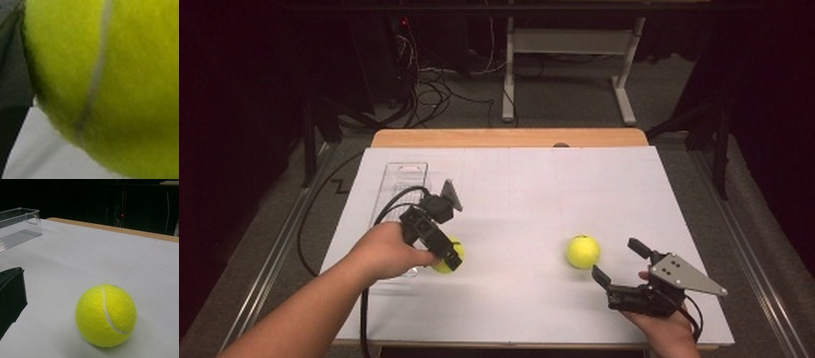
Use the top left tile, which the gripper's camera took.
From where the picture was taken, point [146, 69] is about 61 millimeters away.
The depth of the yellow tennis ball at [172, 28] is 58 millimeters.
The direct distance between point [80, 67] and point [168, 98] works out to 15 millimeters.
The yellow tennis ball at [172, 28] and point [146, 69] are 7 millimeters apart.
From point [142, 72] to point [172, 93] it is 6 millimeters.
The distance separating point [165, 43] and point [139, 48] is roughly 4 millimeters.
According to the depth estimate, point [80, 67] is 67 millimeters from the camera.
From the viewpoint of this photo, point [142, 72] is 61 millimeters away.
